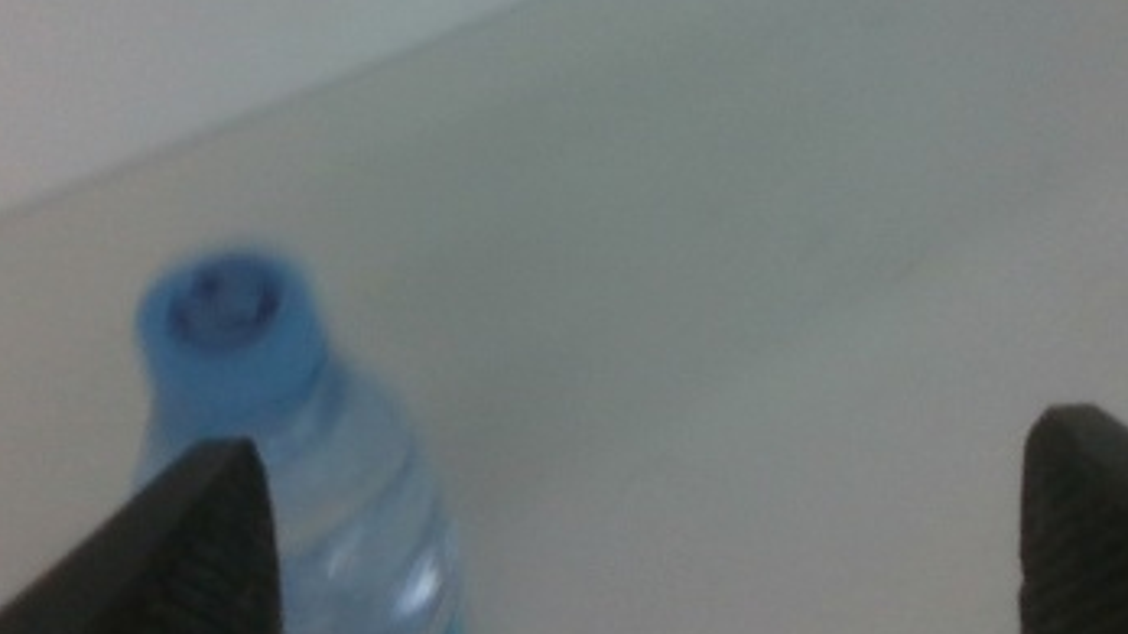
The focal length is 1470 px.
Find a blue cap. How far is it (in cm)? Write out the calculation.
Location: (229, 313)
Endpoints: (152, 367), (312, 314)
Size in the image = √((312 - 152)² + (367 - 314)²) = 169 px
Actual size ≈ 2.9 cm
Distance from the camera = focal length · actual size / size in the image = 1470 · 2.9 / 169 = 25.2 cm
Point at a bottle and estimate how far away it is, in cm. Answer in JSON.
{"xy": [258, 382], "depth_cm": 26.1}
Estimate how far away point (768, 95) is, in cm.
55.4
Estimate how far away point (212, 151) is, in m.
0.537
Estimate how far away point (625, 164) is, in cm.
52.8
